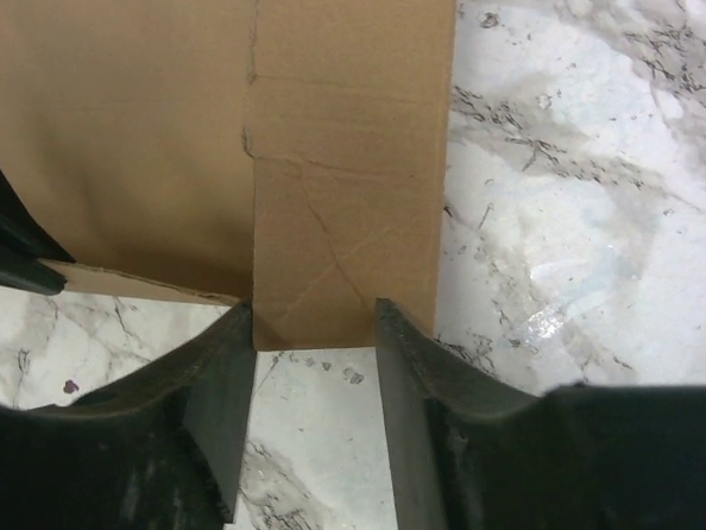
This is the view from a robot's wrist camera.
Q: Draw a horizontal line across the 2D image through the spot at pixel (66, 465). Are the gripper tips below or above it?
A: above
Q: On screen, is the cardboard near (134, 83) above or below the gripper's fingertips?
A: above
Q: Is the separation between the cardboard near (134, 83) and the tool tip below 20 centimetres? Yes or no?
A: yes
